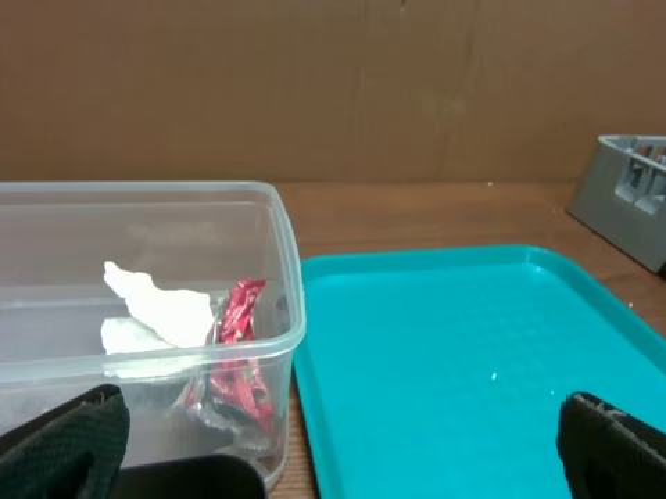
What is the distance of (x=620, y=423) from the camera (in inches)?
2.97

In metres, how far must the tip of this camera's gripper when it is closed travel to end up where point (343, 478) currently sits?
0.187

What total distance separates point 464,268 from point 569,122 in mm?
347

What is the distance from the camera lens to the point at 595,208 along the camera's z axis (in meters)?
0.551

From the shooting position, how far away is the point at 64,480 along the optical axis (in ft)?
0.253

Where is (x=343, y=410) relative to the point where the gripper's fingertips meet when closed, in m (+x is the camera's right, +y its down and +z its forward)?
(0.005, 0.072, 0.201)

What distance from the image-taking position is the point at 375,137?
599 millimetres

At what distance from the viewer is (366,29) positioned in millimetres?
524

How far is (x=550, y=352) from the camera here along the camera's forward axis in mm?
354

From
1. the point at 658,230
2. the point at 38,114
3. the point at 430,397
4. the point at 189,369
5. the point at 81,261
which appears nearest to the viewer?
the point at 189,369

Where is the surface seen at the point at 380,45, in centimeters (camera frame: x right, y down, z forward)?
(5.8, -24.5, 53.7)

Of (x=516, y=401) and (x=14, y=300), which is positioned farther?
(x=14, y=300)

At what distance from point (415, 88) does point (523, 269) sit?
0.889 ft

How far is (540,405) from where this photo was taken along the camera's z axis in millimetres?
309

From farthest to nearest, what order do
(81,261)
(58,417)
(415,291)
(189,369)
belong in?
1. (415,291)
2. (81,261)
3. (189,369)
4. (58,417)

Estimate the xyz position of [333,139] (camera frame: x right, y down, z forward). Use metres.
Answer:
(0.001, -0.144, 0.590)

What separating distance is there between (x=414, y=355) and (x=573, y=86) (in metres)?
0.488

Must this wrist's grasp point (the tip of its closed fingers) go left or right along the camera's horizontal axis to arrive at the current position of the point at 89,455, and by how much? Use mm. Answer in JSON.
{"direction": "left", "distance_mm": 46}

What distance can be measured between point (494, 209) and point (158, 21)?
45.5 centimetres

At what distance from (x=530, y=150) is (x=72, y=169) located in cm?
61.7

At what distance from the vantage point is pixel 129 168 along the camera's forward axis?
565mm

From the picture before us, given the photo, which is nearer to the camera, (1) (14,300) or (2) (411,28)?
(1) (14,300)

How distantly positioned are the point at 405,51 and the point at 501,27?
12.5cm

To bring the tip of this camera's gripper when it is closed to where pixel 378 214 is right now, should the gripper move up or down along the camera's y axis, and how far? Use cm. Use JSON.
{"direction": "up", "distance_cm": 7.7}

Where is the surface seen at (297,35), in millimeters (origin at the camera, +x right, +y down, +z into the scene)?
(-40, -245, 515)

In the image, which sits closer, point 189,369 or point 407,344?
point 189,369

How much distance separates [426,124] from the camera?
1.977 feet
